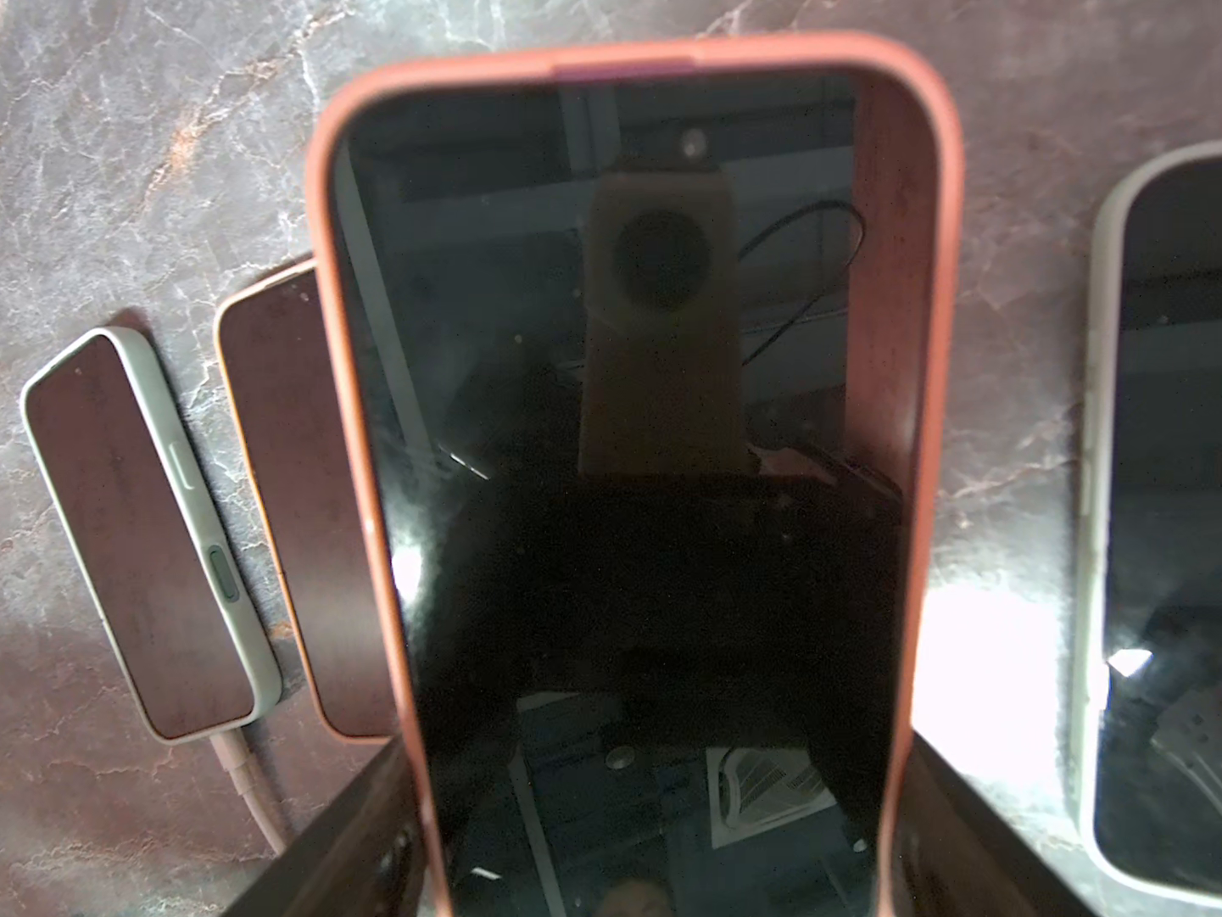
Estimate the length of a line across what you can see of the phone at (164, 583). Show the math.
True size ≈ 15.0 cm
Edge pixels: (71, 344), (222, 729)
Size in pixels = √((222 − 71)² + (729 − 344)²) = 414 px
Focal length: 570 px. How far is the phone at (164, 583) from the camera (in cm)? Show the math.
Distance from the camera = focal length × true size ÷ size in pixels = 570 × 15.0 ÷ 414 = 20.7 cm
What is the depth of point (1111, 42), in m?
0.119
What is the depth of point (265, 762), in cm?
23.2
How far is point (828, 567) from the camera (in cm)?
7.8
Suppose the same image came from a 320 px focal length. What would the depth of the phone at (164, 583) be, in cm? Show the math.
Distance from the camera = focal length × true size ÷ size in pixels = 320 × 15.0 ÷ 414 = 11.6 cm
